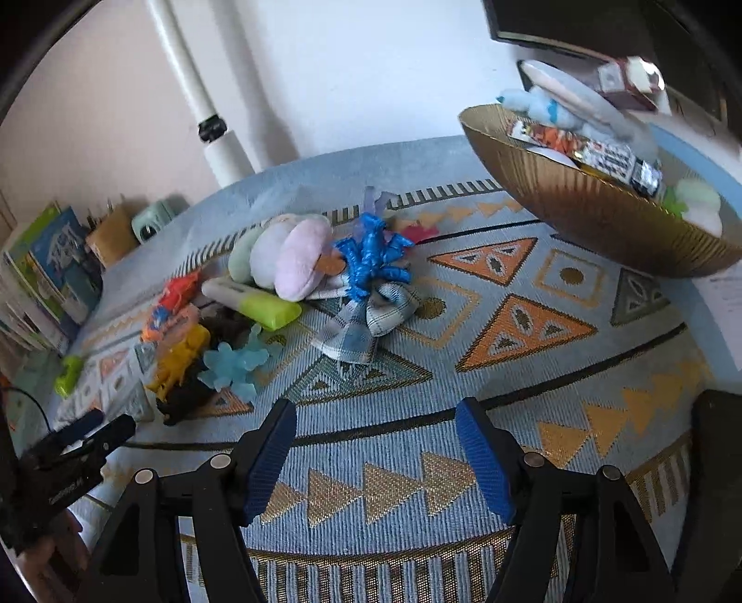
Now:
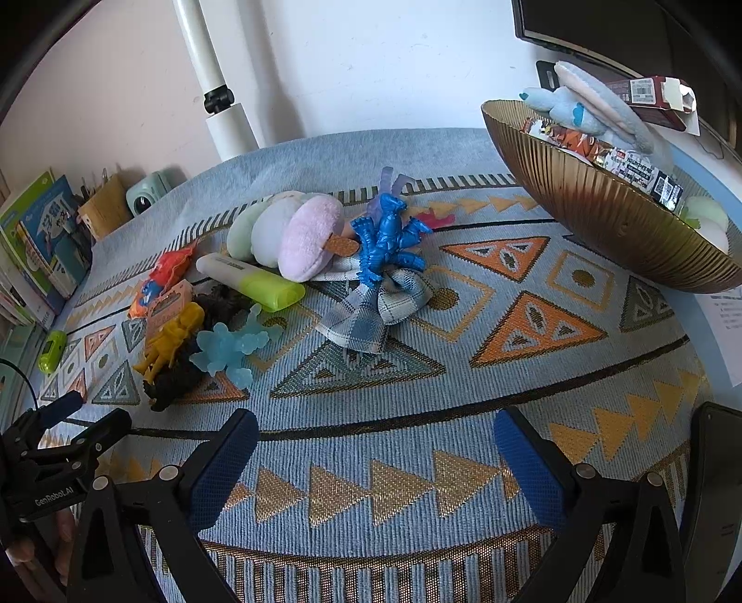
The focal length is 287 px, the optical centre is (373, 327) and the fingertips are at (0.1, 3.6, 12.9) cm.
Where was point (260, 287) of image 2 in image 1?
[260, 308]
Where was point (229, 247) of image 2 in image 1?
[231, 272]
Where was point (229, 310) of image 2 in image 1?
[234, 329]
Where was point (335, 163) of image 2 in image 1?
[328, 183]
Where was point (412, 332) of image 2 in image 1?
[401, 342]
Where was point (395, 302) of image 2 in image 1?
[381, 314]
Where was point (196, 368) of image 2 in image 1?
[204, 385]
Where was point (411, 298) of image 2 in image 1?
[397, 310]
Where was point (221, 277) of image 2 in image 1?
[225, 300]
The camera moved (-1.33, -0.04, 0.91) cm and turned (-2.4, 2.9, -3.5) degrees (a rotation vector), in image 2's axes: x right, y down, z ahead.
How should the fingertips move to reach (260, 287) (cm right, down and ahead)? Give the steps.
In image 1: (260, 308)
Lens distortion: small
Without the rotation = (260, 308) rotated by (2.4, -2.9, 3.5) degrees = (244, 288)
Disparity in x = 244 - 260 = -16 px
Pixels from centre = 244 - 373 = -129 px
Depth = (focal length · move right - pixels from centre · move ahead) / disparity = (287 · (-1.33) - (-129) · 0.91) / (-16) = (-381.71 - (-117.39)) / (-16) = -264.32 / (-16) = 16.5 cm
Right of the camera ≈ -7.0 cm
Down from the camera ≈ -2.5 cm
Offset = (right, down, depth) - fingertips = (-7.0, -2.5, 16.5) - (0.1, 3.6, 12.9) = (-7.1, -6.1, 3.6) cm
Would the fingertips close on that exact spot? no
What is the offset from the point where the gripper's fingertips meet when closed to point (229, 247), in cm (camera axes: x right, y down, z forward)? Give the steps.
In image 1: (231, 272)
Lens distortion: too large to triangulate
Estimated depth ≈ 20.0 cm
Right of the camera ≈ -11.4 cm
Down from the camera ≈ -6.3 cm
Offset = (right, down, depth) - fingertips = (-11.4, -6.3, 20.0) - (0.1, 3.6, 12.9) = (-11.5, -9.9, 7.1) cm
Would the fingertips close on that exact spot? no
